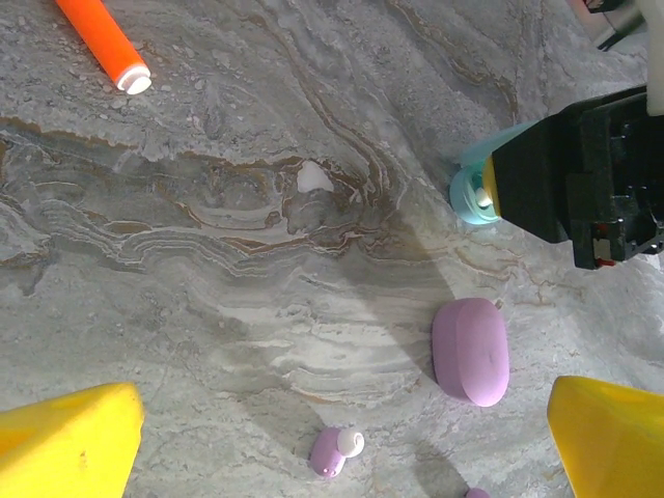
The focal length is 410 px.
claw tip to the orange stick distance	17.9 cm.
